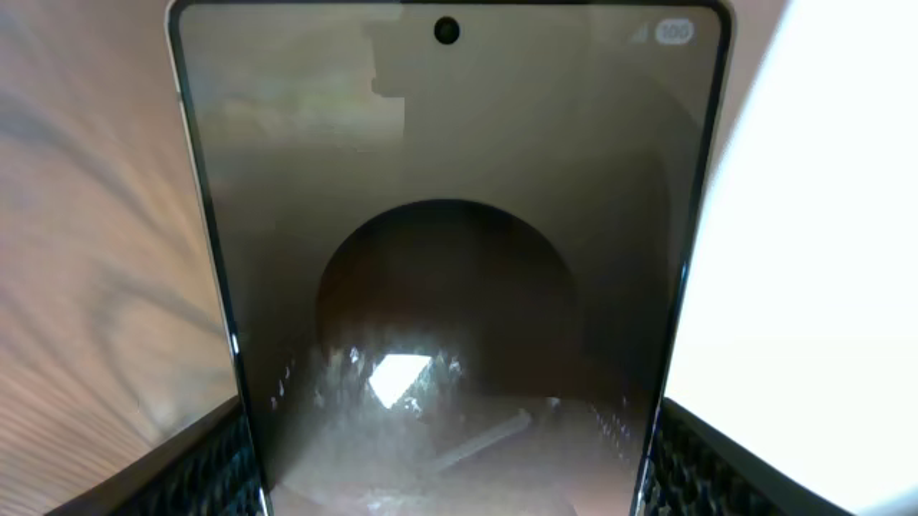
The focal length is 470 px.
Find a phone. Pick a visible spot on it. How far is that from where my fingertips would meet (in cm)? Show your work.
Where the fingertips would meet: pixel (458, 423), depth ≈ 9.5 cm
Phone: pixel (451, 148), depth ≈ 6.8 cm
Ahead = object depth - fingertip depth = 6.8 - 9.5 = -2.7 cm
Right of the fingertips ≈ -0.1 cm
Down from the fingertips ≈ -5.0 cm
Distance = sqrt(ahead^2 + right^2 + down^2) = sqrt((-2.7)^2 + (-0.1)^2 + (-5.0)^2) = 5.7 cm
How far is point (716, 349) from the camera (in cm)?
65.8
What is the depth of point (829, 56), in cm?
40.0
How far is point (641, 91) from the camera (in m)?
0.066
